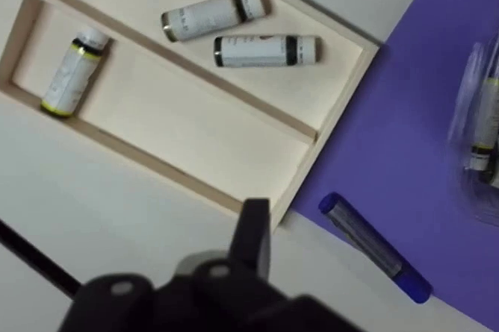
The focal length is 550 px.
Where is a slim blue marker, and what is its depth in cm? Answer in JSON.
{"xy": [373, 245], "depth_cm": 46.8}
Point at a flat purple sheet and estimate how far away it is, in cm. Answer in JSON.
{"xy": [408, 135], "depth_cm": 46.1}
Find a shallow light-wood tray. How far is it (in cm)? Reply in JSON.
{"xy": [180, 127], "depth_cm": 45.8}
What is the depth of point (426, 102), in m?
0.454
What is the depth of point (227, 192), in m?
0.472
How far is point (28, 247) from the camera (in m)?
0.495
